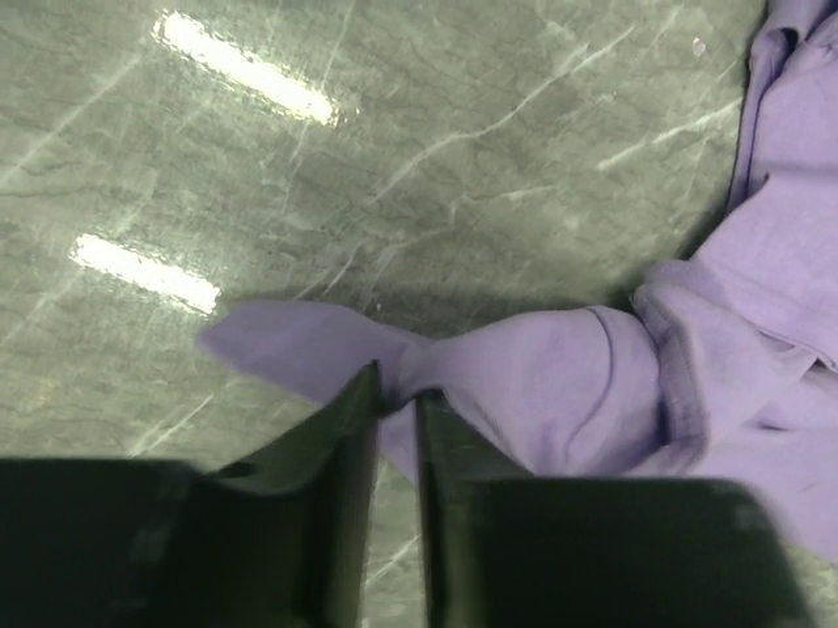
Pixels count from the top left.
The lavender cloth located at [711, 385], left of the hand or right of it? right
